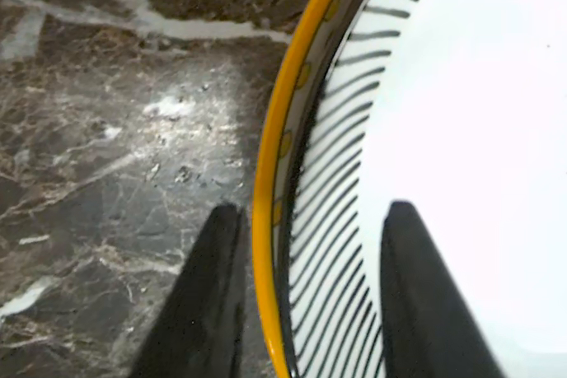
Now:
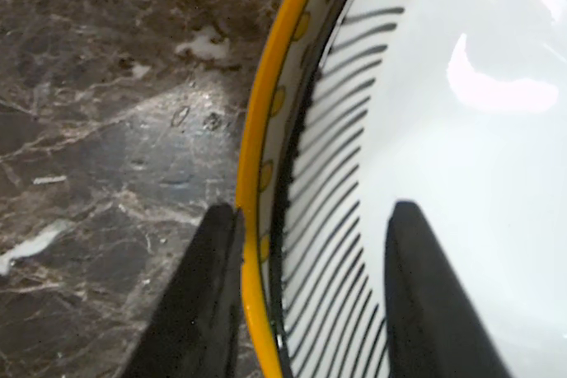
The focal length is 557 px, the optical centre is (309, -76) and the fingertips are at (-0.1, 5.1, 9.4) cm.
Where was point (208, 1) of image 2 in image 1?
[172, 63]
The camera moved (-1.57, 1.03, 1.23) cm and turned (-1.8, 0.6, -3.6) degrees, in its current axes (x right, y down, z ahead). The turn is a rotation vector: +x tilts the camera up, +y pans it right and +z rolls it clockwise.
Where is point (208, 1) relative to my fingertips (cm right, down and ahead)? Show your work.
In image 1: (172, 63)
Lens distortion: small
Without the rotation = (172, 63) rotated by (1.8, -0.6, 3.6) degrees = (159, 36)
Parallax in x = 159 - 208 = -49 px
Pixels from centre = 159 - 309 = -150 px
Depth = (focal length * move right - pixels from centre * move ahead) / parallax = (557 * (-1.57) - (-150) * 1.23) / (-49) = (-874.49 - (-184.5)) / (-49) = -689.99 / (-49) = 14.1 cm
Right of the camera: about -2.5 cm
Down from the camera: about 1.8 cm
Offset = (right, down, depth) - fingertips = (-2.5, 1.8, 14.1) - (-0.1, 5.1, 9.4) = (-2.4, -3.3, 4.7) cm
If I closed now, would that point be between the fingertips? no
